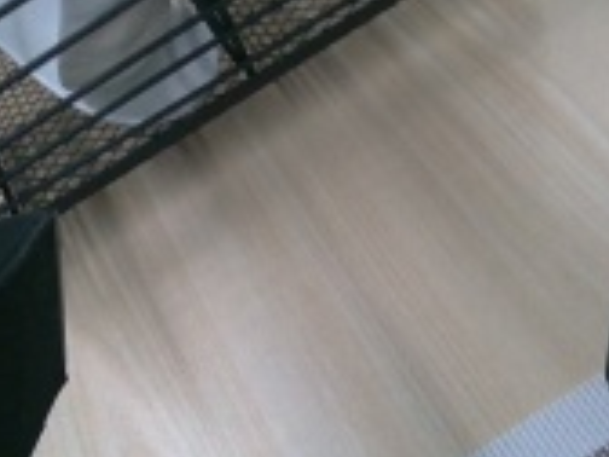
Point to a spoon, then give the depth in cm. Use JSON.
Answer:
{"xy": [117, 19], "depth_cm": 19.1}

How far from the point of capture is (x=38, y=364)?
3.48 inches

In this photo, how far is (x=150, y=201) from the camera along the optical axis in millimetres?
257

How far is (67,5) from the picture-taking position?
0.183 meters

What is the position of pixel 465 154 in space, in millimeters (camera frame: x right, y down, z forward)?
(47, -22, 236)

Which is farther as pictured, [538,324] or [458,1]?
[458,1]

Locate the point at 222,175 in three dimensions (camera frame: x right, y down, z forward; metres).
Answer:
(-0.027, -0.017, 0.254)

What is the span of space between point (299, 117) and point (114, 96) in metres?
0.068

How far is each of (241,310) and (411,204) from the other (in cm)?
5.8

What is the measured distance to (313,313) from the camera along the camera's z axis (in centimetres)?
22.4

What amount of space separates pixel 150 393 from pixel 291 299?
0.049 m

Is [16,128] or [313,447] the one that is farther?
[16,128]

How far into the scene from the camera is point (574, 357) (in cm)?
20.2

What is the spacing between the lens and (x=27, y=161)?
257 mm

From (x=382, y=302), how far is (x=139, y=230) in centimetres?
8.4

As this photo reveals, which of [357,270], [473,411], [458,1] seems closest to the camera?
[473,411]

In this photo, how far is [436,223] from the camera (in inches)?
8.97

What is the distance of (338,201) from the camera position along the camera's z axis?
0.239 meters
